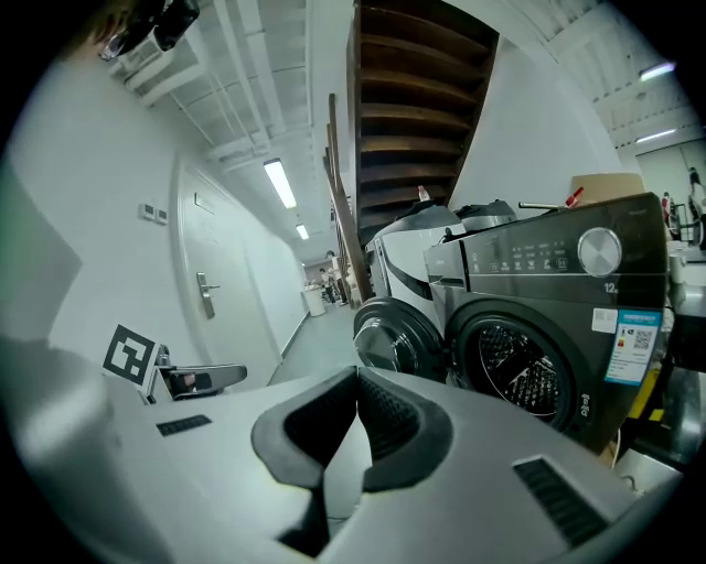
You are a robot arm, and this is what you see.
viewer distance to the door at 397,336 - 0.611 m
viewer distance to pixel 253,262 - 2.059 m
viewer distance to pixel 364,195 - 1.645 m
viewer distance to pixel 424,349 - 0.559 m
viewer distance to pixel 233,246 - 1.612 m
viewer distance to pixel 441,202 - 1.945 m
